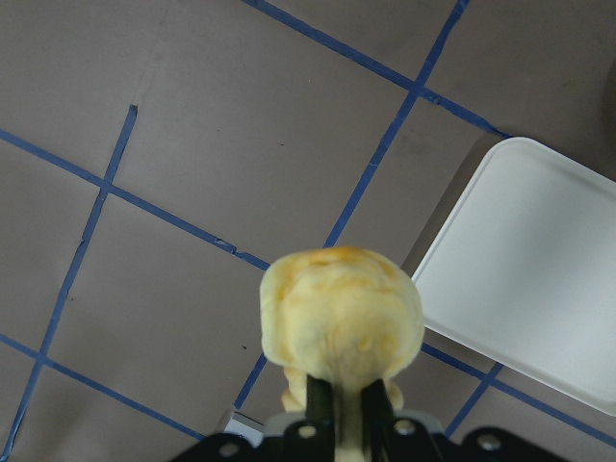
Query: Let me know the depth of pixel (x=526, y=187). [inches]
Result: 17.6 inches
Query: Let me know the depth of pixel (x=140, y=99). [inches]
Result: 18.1 inches
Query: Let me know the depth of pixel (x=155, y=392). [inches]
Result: 21.6 inches
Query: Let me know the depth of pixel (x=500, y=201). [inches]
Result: 17.9 inches
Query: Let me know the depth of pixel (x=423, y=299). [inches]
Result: 19.2 inches
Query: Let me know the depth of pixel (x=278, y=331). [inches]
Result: 6.3 inches
